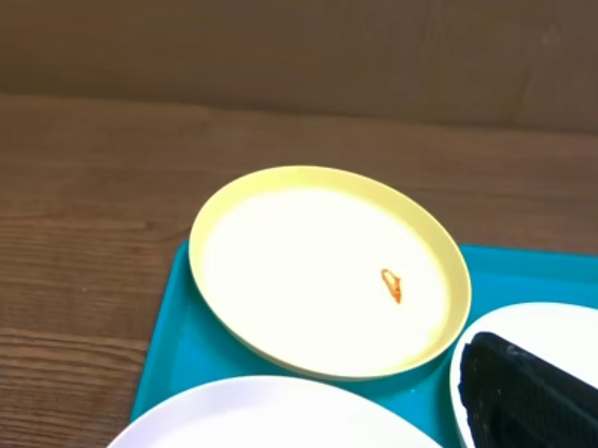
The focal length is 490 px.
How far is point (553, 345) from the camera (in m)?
0.291
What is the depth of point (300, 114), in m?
0.601
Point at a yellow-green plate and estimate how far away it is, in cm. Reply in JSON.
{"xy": [328, 270], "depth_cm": 34.6}
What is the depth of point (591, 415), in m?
0.064
